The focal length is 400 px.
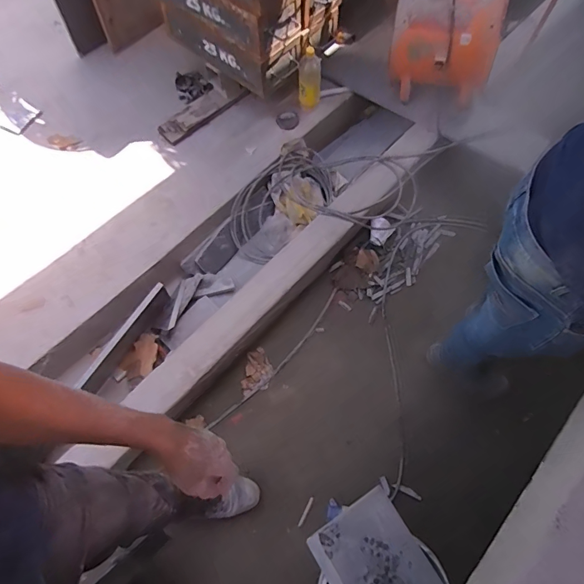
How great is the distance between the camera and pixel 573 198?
0.58m

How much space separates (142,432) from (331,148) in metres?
1.63

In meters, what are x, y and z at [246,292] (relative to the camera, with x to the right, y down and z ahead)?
(-0.152, 0.005, 1.347)

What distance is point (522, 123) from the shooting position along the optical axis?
1796 mm

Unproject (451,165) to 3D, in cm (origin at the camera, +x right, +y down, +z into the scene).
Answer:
(67.3, -53.0, 165.2)

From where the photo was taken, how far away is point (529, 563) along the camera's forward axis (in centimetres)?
54.6

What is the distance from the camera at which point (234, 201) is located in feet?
5.21

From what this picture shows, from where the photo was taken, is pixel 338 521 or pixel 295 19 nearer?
pixel 338 521

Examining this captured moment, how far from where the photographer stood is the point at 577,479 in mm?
598

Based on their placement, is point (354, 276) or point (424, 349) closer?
point (424, 349)

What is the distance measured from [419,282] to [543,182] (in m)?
0.95

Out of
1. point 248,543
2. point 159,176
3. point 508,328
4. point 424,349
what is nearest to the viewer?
point 508,328

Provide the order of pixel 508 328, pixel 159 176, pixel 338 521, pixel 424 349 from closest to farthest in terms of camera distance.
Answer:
pixel 508 328 → pixel 338 521 → pixel 424 349 → pixel 159 176

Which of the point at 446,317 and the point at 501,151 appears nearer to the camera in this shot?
the point at 446,317

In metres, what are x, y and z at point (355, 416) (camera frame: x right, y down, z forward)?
(0.225, 0.438, 1.363)

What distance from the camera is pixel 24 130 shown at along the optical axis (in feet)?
5.91

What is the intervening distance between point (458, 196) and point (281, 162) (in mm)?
780

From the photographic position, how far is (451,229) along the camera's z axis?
1.71 m

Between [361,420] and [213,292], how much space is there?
74.0cm

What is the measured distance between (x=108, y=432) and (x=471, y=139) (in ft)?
5.58

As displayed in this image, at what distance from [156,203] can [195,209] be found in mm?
151

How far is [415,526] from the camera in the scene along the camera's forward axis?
1252 mm

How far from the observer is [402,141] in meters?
1.68
